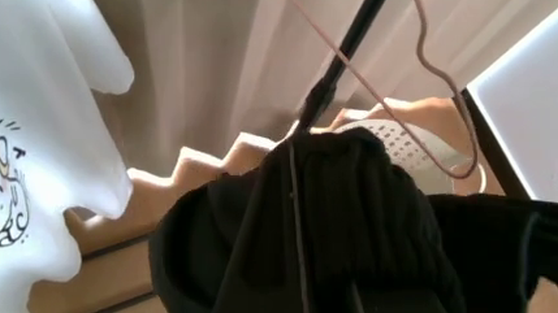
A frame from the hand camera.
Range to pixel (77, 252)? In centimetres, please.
around 87 centimetres
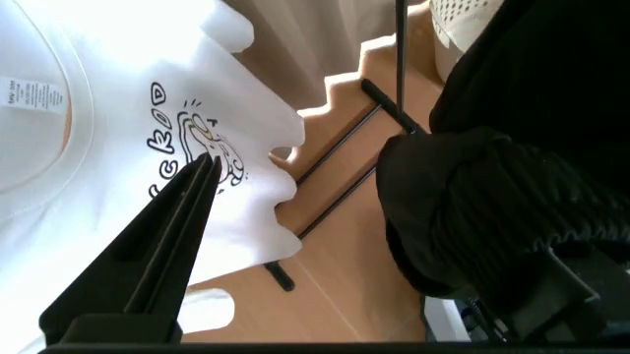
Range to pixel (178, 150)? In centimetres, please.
around 45 centimetres
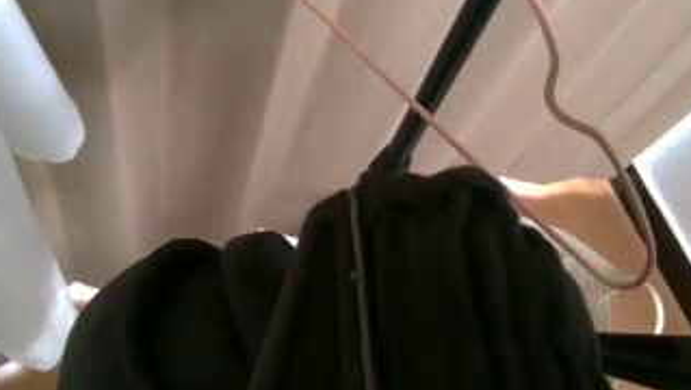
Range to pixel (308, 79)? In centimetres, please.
around 102 centimetres
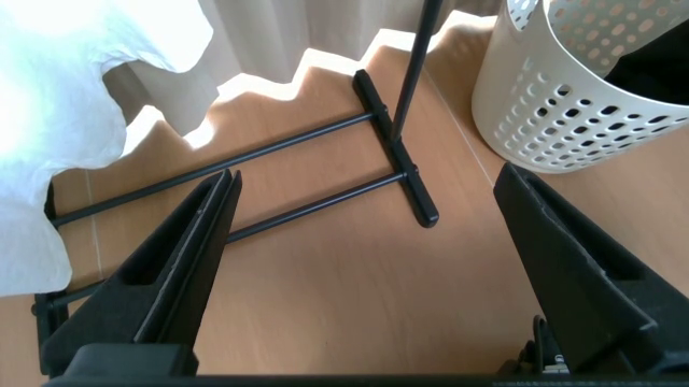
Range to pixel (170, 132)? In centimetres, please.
around 83 centimetres
